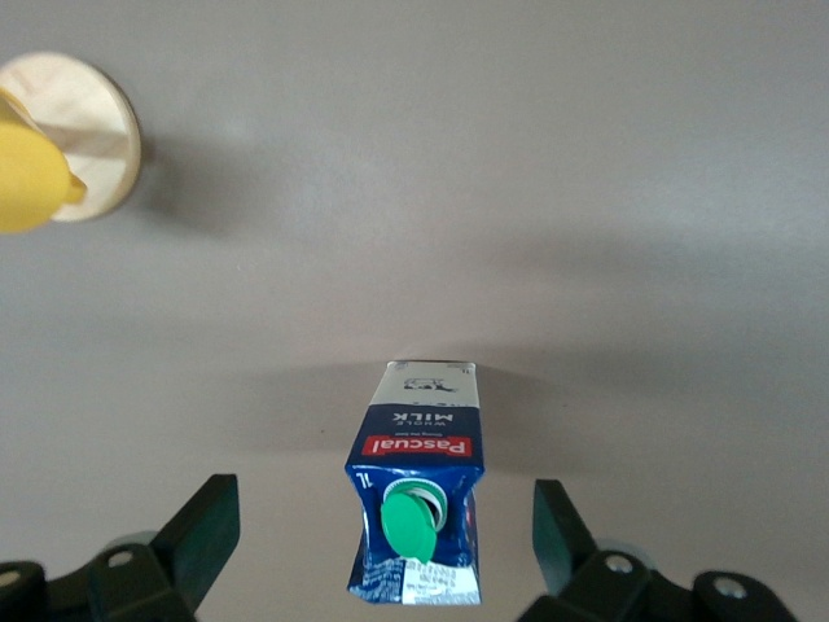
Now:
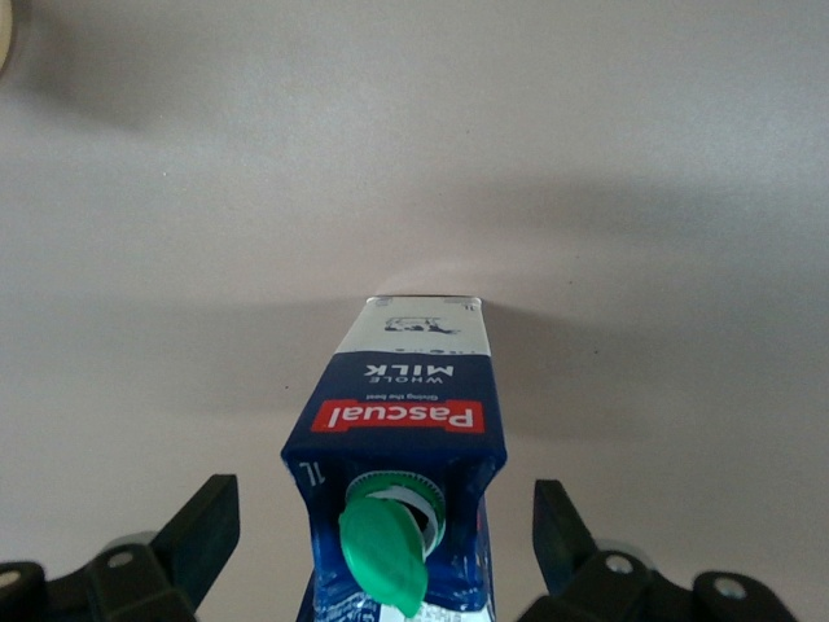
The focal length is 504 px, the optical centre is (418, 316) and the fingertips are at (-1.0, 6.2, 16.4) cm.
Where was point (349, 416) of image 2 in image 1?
[385, 446]
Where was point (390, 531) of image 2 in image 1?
[413, 513]
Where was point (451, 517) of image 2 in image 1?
[450, 509]
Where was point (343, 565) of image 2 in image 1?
[383, 538]
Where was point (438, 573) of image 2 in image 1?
[441, 545]
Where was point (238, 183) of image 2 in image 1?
[293, 273]
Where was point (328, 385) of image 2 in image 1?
[369, 426]
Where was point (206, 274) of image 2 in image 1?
[265, 342]
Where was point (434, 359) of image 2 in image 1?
[440, 409]
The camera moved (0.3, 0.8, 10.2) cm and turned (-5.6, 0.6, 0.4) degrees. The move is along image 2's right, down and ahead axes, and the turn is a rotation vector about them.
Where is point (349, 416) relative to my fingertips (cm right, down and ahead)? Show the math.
Match in image 1: (385, 446)
Lens distortion: small
Without the rotation = (385, 446) rotated by (5.6, -0.6, -0.4) degrees = (381, 395)
Parallax in x = 381 − 349 = 32 px
Pixels from centre = 381 − 418 = -37 px
Depth = (focal length × move right − pixels from centre × move ahead) / parallax = (504 × 0.3 − (-37) × 10.2) / 32 = (151.2 − (-377.4)) / 32 = 528.6 / 32 = 16.5 cm
Right of the camera = (x − centre x) × depth / focal length = (349 − 418) × 16.5 / 504 = -2.3 cm
Down from the camera = (y − centre y) × depth / focal length = (416 − 316) × 16.5 / 504 = 3.3 cm
Offset = (right, down, depth) − fingertips = (-2.3, 3.3, 16.5) − (-1.0, 6.2, 16.4) = (-1.3, -2.9, 0.1) cm
Would the fingertips close on that exact spot? no
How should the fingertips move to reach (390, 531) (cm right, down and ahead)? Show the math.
Match in image 1: (413, 513)
Lens distortion: small
Without the rotation = (413, 513) rotated by (5.6, -0.6, -0.4) degrees = (409, 458)
Parallax in y = 458 − 531 = -73 px
Pixels from centre = 458 − 316 = 142 px
Depth = (focal length × move down − pixels from centre × move ahead) / parallax = (504 × 0.8 − 142 × 10.2) / (-73) = (403.2 − 1448.4) / (-73) = -1045.2 / (-73) = 14.3 cm
Right of the camera = (x − centre x) × depth / focal length = (390 − 418) × 14.3 / 504 = -0.8 cm
Down from the camera = (y − centre y) × depth / focal length = (531 − 316) × 14.3 / 504 = 6.1 cm
Offset = (right, down, depth) − fingertips = (-0.8, 6.1, 14.3) − (-1.0, 6.2, 16.4) = (0.2, -0.1, -2.1) cm
Would the fingertips close on that exact spot? yes
